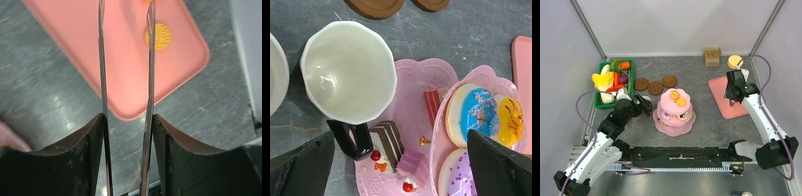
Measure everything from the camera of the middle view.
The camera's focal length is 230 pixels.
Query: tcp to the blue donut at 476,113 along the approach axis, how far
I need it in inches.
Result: 2.4 in ahead.
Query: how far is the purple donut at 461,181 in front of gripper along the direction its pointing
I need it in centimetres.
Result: It's 0.6 cm.
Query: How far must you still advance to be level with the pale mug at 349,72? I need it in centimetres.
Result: Approx. 11.2 cm.
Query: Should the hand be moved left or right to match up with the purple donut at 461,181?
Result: Should be right.
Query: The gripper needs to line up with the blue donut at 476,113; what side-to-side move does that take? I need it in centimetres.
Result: Something like 7.4 cm to the right.
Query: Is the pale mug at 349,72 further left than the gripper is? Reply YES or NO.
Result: YES
